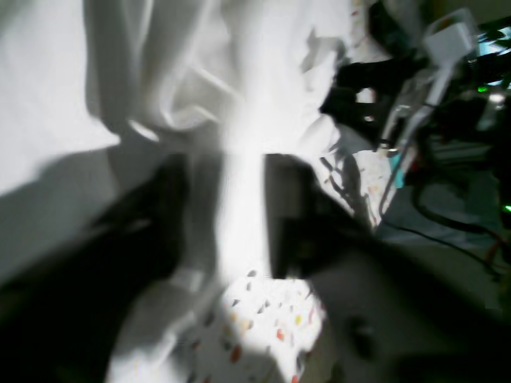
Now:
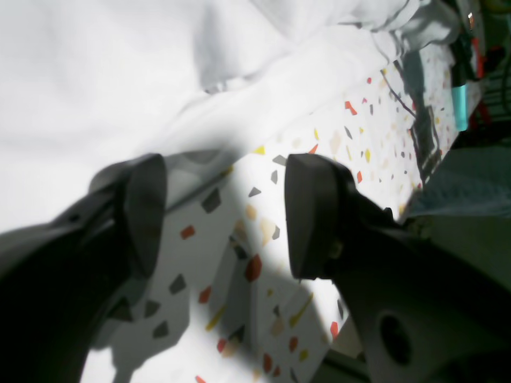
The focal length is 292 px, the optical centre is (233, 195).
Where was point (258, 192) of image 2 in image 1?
[237, 302]
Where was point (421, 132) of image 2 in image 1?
[361, 207]
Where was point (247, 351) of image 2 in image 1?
out of view
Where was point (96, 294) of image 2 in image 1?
on the gripper
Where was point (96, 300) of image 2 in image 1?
on the gripper
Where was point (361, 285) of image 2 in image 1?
on the gripper
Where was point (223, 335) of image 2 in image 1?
out of view
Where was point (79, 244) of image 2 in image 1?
on the gripper
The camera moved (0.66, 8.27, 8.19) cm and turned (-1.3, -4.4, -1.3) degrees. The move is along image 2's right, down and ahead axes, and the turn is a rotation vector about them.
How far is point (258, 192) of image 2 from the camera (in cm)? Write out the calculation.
Match in image 1: (237, 302)
Lens distortion: small
Without the rotation = (237, 302) rotated by (1.3, 4.4, 1.3) degrees = (257, 295)
Parallax in y = 295 - 192 = 103 px
Pixels from centre = 295 - 195 = 100 px
Depth = (focal length * move down - pixels from centre * move ahead) / parallax = (292 * 8.27 - 100 * 8.19) / 103 = (2414.84 - 819) / 103 = 1595.84 / 103 = 15.5 cm
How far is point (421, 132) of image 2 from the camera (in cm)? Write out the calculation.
Match in image 1: (361, 207)
Lens distortion: small
Without the rotation = (361, 207) rotated by (1.3, 4.4, 1.3) degrees = (388, 204)
Parallax in y = 204 - 132 = 72 px
Pixels from centre = 204 - 195 = 9 px
Depth = (focal length * move down - pixels from centre * move ahead) / parallax = (292 * 8.27 - 9 * 8.19) / 72 = (2414.84 - 73.71) / 72 = 2341.13 / 72 = 32.5 cm
